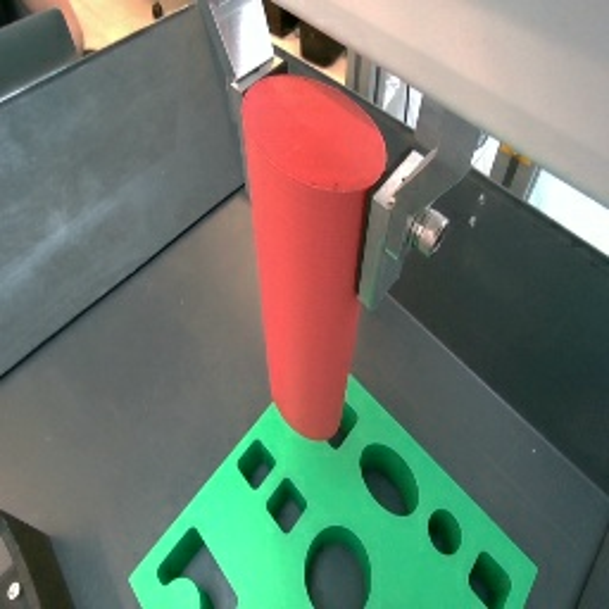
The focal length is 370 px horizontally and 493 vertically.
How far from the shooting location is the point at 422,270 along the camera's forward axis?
42.8cm

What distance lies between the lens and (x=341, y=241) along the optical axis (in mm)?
120

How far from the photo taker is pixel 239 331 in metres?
0.466

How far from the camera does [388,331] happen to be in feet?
1.487

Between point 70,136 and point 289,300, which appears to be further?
point 70,136

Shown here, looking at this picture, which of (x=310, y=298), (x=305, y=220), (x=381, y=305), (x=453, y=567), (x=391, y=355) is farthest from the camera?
(x=381, y=305)

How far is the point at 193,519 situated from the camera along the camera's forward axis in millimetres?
316

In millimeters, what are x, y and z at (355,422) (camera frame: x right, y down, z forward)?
(57, 87, 366)

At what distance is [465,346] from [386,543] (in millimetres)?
201

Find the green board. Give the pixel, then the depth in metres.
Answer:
(239,512), 0.317 metres

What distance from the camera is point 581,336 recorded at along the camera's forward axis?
12.85 inches

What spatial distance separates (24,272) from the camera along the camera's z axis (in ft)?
1.465

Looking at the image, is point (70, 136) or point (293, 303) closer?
point (293, 303)

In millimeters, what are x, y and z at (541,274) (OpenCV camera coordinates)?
(222, -20, 335)

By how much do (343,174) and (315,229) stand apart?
0.015 m

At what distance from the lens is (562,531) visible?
34.3 cm

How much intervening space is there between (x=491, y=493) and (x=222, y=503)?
0.848ft

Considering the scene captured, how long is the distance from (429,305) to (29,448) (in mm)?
466
